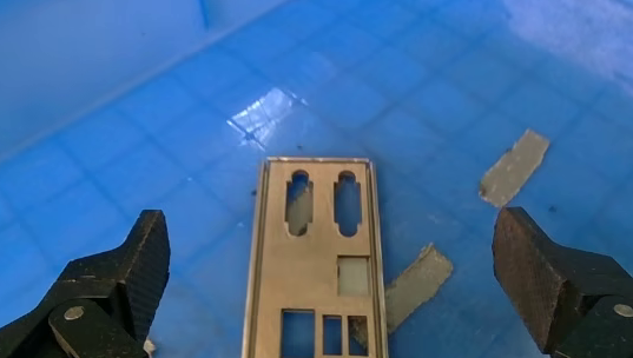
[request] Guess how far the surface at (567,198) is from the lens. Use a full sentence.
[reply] Looking through the camera, the surface at (567,198) is about 27.2 centimeters away.
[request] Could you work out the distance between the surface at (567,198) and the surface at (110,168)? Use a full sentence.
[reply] The surface at (110,168) lies at a distance from the surface at (567,198) of about 25.1 centimeters.
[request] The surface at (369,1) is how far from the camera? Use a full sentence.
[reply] Relative to the camera, the surface at (369,1) sits at a depth of 39.4 centimeters.
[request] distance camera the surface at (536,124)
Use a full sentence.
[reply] The estimated depth of the surface at (536,124) from the camera is 30.6 centimeters.
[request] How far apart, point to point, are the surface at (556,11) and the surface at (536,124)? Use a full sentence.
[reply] The direct distance between the surface at (556,11) and the surface at (536,124) works out to 12.3 centimeters.
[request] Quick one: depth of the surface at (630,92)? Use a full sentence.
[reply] The estimated depth of the surface at (630,92) from the camera is 32.1 centimeters.
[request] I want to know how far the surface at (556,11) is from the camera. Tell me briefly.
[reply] The depth at the surface at (556,11) is 37.8 centimeters.
